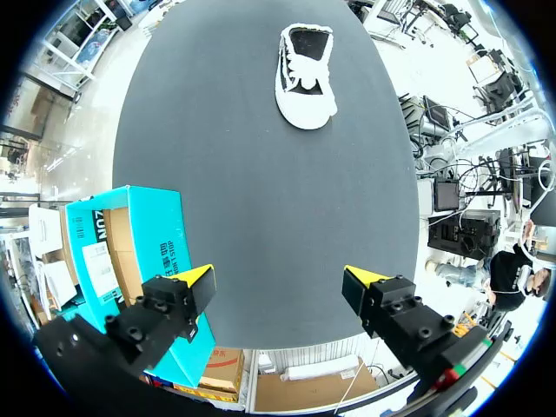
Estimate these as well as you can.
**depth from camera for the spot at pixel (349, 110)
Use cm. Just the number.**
31.4

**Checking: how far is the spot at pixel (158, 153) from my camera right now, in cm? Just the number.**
30.5

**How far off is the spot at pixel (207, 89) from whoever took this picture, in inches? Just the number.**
12.0

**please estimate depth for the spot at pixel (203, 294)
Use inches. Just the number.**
3.6

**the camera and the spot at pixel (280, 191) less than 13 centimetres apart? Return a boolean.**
false

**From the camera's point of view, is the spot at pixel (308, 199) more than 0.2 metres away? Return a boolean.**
true

